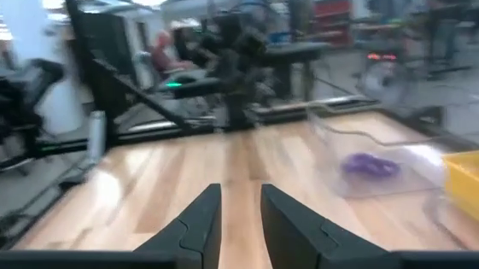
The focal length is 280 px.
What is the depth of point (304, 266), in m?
0.067
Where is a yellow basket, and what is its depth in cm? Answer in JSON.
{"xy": [466, 164], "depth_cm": 34.7}
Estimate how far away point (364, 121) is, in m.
0.660
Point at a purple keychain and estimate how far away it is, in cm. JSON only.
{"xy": [362, 162], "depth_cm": 44.6}
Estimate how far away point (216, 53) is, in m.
0.548
